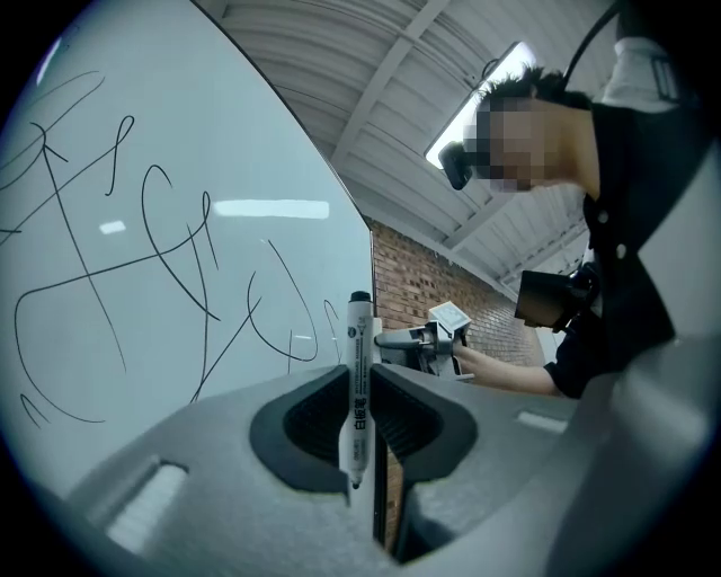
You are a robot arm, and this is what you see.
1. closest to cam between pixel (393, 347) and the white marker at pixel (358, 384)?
the white marker at pixel (358, 384)
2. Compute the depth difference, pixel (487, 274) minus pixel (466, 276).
Pixel (487, 274) is farther by 0.54 m.
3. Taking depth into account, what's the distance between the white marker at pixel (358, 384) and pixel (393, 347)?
That's roughly 0.20 m.
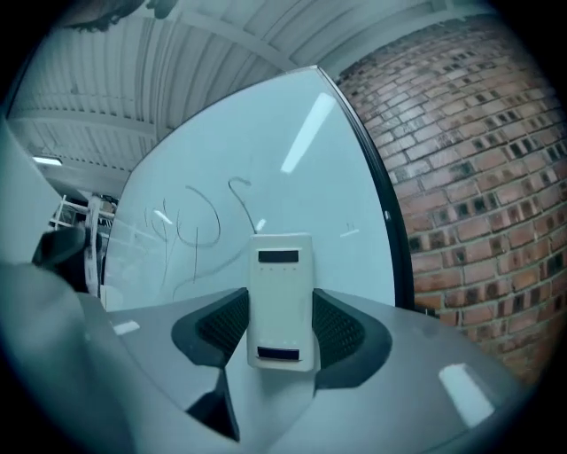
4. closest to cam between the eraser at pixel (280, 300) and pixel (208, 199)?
the eraser at pixel (280, 300)
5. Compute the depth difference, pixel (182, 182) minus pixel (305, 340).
Pixel (182, 182) is farther by 0.15 m.
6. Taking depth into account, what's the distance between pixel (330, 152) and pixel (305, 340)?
That's roughly 0.20 m.
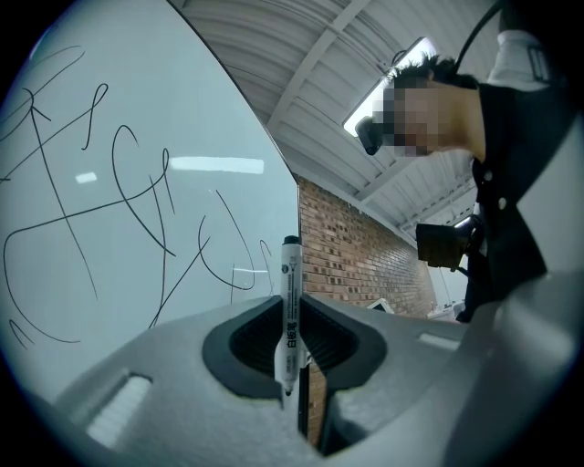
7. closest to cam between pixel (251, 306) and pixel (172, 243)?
pixel (251, 306)
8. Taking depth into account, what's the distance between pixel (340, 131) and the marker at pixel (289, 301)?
That's roughly 1.85 m.
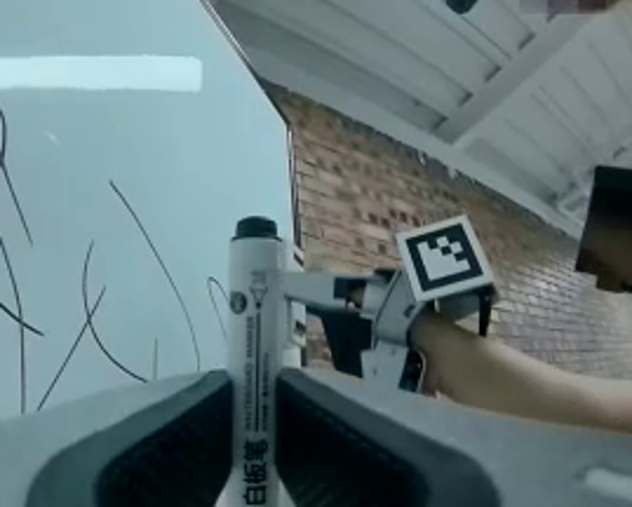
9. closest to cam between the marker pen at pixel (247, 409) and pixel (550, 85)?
the marker pen at pixel (247, 409)
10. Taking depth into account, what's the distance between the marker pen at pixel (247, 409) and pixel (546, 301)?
That's roughly 2.56 m.
